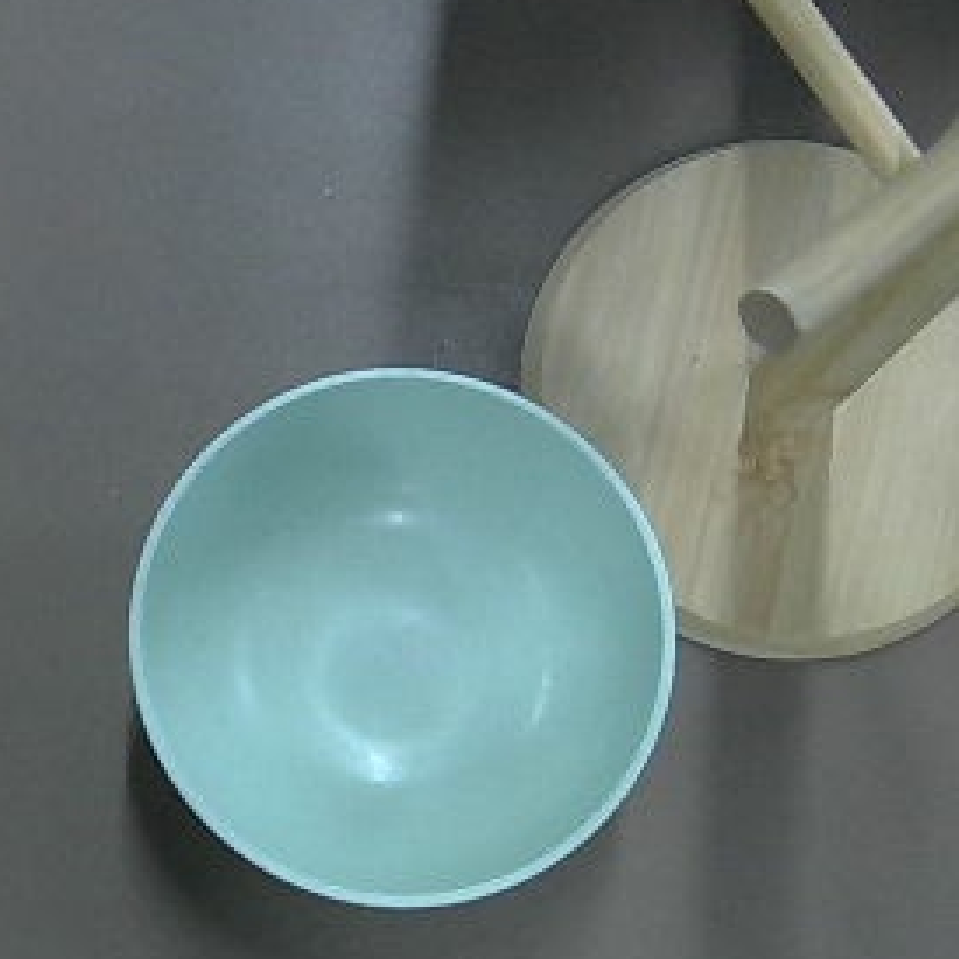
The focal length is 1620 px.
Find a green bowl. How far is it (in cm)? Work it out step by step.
Position in the image: (404, 600)
Edge pixels: (131, 638), (673, 638)
Size in pixels = 673 - 131 = 542 px
Actual size ≈ 13.3 cm
Distance from the camera = focal length * actual size / size in pixels = 1620 * 13.3 / 542 = 39.8 cm
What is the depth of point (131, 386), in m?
0.47
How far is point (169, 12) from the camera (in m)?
0.48
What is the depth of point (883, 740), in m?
0.45
